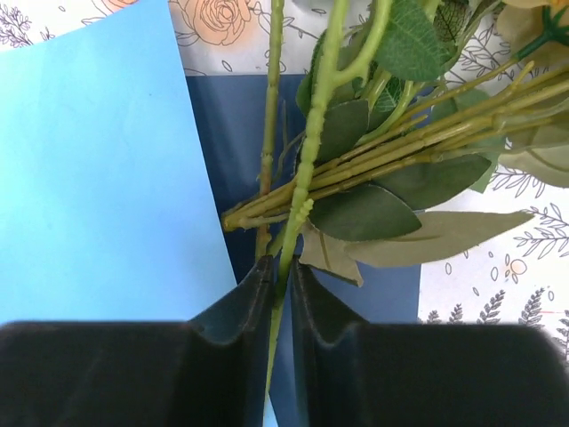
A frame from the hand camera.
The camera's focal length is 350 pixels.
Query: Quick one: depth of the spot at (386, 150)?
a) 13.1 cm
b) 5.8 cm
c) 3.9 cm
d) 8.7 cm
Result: a) 13.1 cm
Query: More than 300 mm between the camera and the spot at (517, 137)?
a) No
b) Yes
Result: a) No
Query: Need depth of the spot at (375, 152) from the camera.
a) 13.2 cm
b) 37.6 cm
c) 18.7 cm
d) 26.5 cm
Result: a) 13.2 cm
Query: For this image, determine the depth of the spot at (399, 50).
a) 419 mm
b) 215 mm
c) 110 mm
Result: c) 110 mm
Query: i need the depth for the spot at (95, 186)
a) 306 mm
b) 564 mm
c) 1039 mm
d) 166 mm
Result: d) 166 mm
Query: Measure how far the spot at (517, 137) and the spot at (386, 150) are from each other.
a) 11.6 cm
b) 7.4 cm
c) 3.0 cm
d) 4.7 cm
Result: d) 4.7 cm
